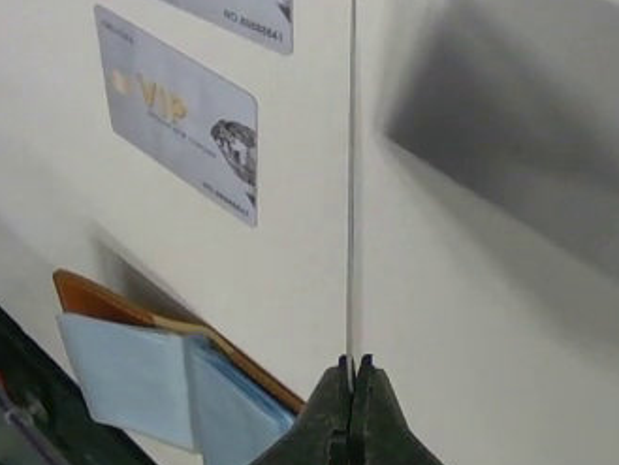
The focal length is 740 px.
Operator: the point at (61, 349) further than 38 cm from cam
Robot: yes
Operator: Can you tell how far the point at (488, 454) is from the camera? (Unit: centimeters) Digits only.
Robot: 23
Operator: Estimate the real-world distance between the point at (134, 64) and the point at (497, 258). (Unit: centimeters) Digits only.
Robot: 16
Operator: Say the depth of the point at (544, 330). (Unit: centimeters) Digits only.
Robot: 19
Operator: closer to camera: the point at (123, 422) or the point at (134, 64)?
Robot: point at (134, 64)
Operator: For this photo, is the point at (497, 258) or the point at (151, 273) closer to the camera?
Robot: point at (497, 258)
